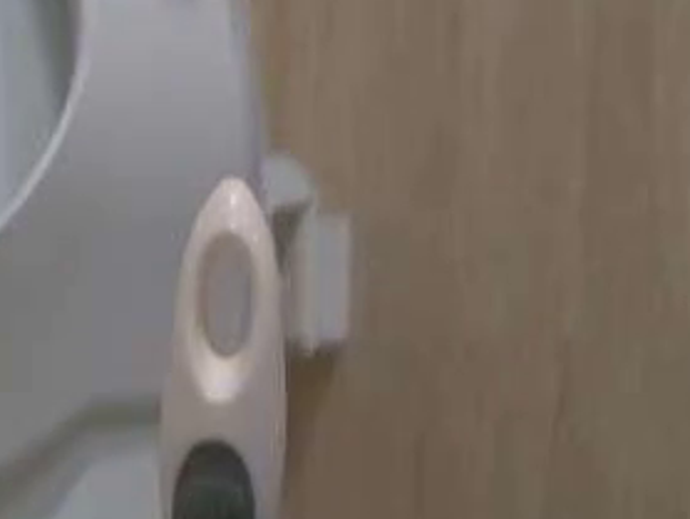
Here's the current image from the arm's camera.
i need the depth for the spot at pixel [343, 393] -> 0.746 m or so.
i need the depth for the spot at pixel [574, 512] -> 0.585 m or so.
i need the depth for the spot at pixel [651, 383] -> 0.558 m or so.
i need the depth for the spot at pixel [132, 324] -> 0.344 m or so.
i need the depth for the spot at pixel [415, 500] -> 0.678 m or so.
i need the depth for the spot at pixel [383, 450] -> 0.708 m or so.
